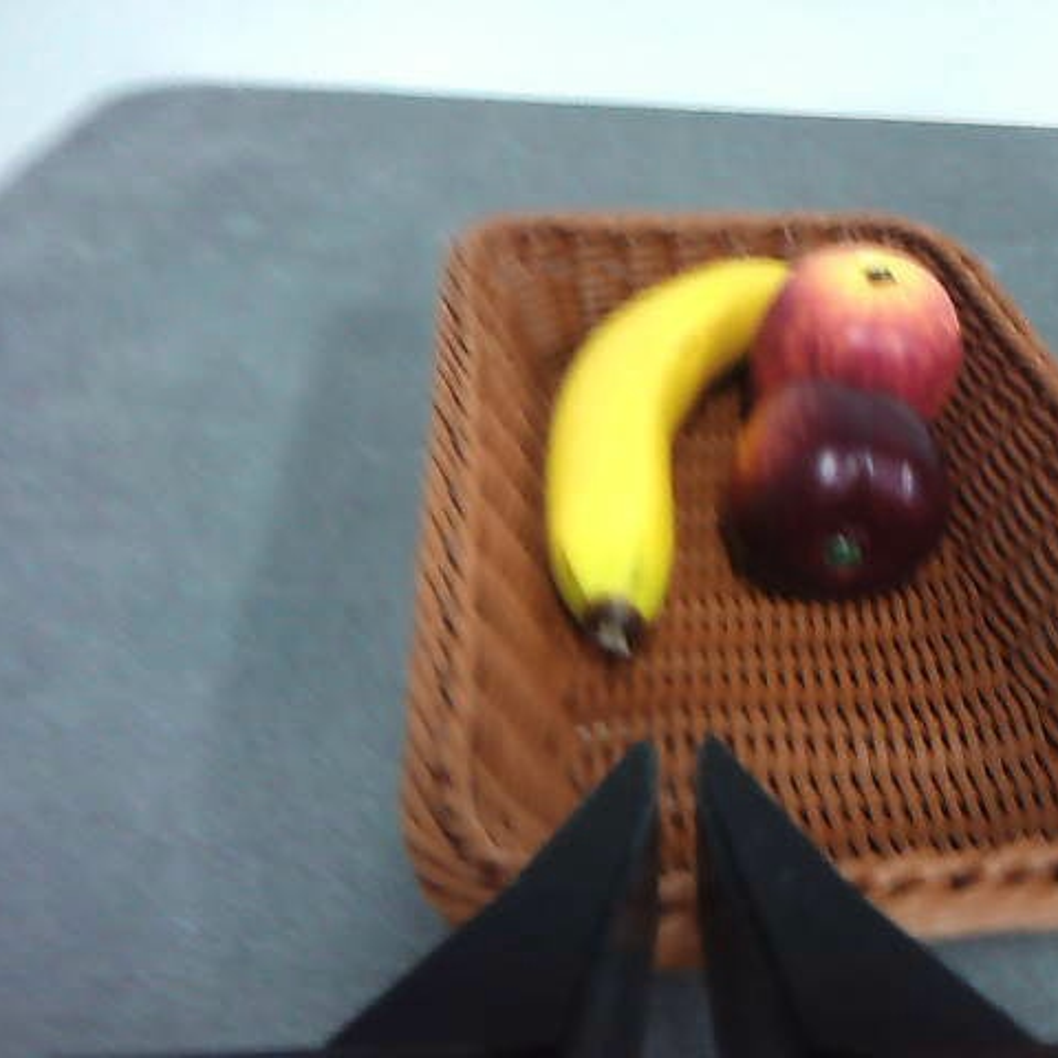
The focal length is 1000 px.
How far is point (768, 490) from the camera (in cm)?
27.8
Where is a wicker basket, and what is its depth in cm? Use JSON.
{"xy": [1015, 664], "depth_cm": 28.6}
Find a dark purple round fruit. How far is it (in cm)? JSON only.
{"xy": [836, 488], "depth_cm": 27.1}
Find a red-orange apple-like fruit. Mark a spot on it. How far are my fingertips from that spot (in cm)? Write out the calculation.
Where the fingertips would meet: pixel (685, 770), depth ≈ 12.3 cm
Red-orange apple-like fruit: pixel (860, 329), depth ≈ 31.0 cm
Ahead = object depth - fingertip depth = 31.0 - 12.3 = 18.7 cm
Right of the fingertips ≈ 5.6 cm
Down from the fingertips ≈ -9.2 cm
Distance = √(ahead² + right² + down²) = √(18.7² + 5.6² + (-9.2)²) = 21.6 cm
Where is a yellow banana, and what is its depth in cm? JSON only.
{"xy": [620, 441], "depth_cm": 28.5}
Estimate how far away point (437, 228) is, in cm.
50.1
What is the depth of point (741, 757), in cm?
25.4
